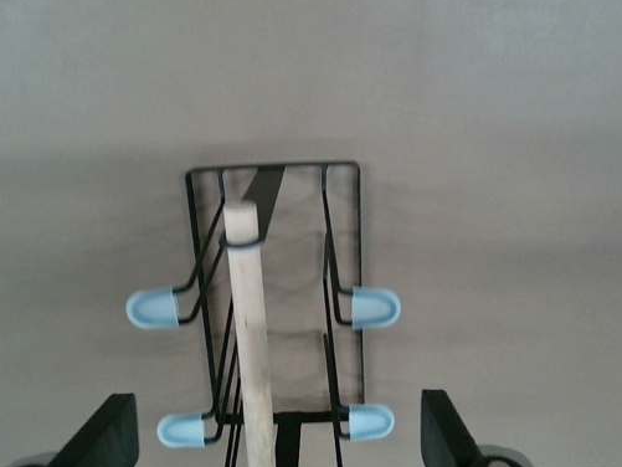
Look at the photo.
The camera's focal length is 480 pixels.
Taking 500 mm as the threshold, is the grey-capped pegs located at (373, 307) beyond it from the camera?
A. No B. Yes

A

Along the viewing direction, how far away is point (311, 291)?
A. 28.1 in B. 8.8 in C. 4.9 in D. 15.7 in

D

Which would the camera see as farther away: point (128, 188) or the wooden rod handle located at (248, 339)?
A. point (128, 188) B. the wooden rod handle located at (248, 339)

A

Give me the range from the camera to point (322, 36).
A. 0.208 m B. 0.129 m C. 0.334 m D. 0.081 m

C

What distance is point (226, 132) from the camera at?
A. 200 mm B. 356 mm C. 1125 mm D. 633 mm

B

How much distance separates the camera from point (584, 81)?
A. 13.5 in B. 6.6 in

A

